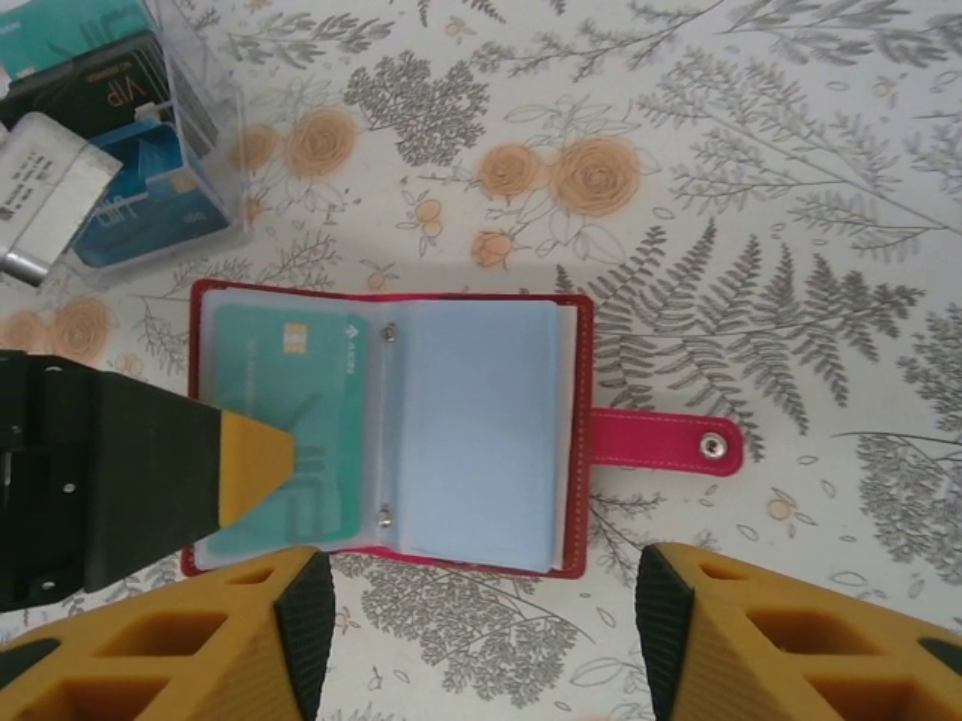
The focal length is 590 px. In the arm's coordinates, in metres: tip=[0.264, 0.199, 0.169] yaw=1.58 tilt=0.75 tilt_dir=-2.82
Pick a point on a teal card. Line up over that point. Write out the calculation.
Teal card: at (289, 367)
Going straight down, the gripper lands at: (581, 537)
Error right in the image ≈ -0.095 m
Error up in the image ≈ 0.059 m
Image right, in the arm's axes = (cos(yaw), sin(yaw)) = (cos(1.58), sin(1.58)) = (-0.009, 1.000)
Image up, in the arm's axes = (-sin(yaw), cos(yaw)) = (-1.000, -0.009)
Move = error right × image right + error up × image up = -0.095 × (-0.009, 1.000) + 0.059 × (-1.000, -0.009) = (-0.058, -0.096) m
New position = tip + move = (0.264, 0.199) + (-0.058, -0.096) = (0.206, 0.103) m
Distance to move = √((-0.058)² + (-0.096)²) = 0.112 m
Already lined up (within 0.02 m)? 0.112 ≥ 0.02, so no
